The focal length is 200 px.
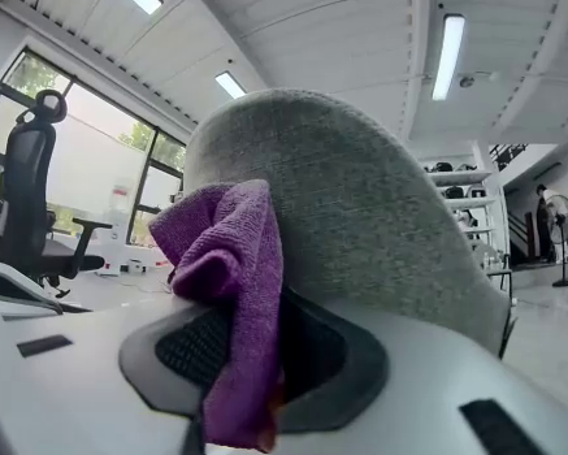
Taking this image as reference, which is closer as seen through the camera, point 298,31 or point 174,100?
point 298,31

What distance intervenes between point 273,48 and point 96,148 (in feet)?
10.096

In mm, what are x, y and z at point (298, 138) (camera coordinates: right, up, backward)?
(9, 53, -110)

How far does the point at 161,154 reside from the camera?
124.96 inches

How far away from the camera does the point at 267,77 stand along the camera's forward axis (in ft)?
7.072

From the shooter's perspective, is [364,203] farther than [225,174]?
No

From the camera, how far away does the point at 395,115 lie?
279.8cm

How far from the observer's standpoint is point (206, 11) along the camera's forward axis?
3.538 feet

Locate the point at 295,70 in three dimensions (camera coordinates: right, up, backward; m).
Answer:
(0.206, 2.042, -2.099)

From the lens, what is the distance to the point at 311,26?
1.446 m

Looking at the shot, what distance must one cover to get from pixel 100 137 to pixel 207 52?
2214 mm

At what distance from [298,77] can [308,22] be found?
0.824 meters

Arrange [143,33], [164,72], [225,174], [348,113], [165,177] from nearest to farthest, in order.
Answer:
[348,113]
[225,174]
[143,33]
[164,72]
[165,177]

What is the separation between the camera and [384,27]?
1.353m

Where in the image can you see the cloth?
(229,302)

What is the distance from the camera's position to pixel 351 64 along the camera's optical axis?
192.6 centimetres

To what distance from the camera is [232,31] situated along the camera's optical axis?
141.1 centimetres

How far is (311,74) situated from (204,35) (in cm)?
147.0
